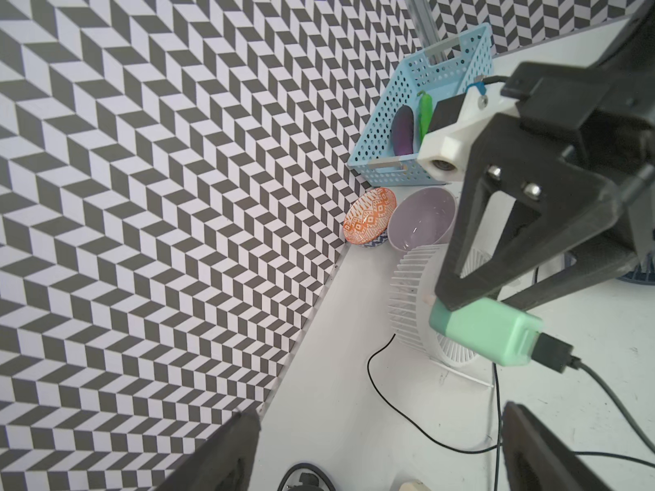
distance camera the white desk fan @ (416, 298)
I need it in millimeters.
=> 275 mm.
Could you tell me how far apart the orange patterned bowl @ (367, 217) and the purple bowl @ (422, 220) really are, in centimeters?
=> 12.8 cm.
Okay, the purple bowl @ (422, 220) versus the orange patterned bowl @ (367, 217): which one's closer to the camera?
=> The purple bowl.
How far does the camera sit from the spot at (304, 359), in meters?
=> 0.505 m.
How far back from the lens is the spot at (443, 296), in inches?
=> 5.7 in.
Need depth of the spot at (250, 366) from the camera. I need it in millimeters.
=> 523 mm.
